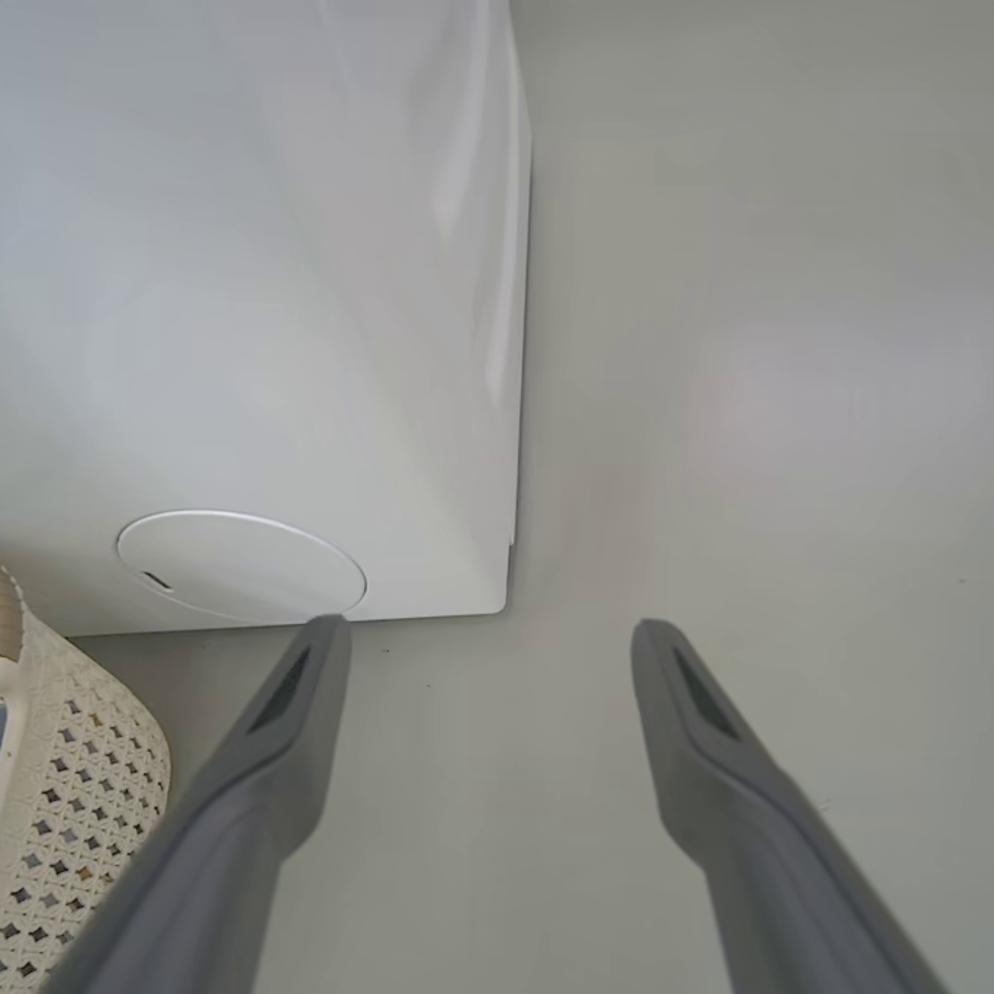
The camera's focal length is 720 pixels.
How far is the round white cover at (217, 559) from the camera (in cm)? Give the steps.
Actual size ≈ 10.3 cm
Edges: (123, 528), (355, 605)
Size in pixels = √((355 - 123)² + (605 - 528)²) = 244 px
Depth = focal length × actual size / size in pixels = 720 × 10.3 / 244 = 30.4 cm
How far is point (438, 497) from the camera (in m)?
0.255
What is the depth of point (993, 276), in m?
0.396
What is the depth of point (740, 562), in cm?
34.5
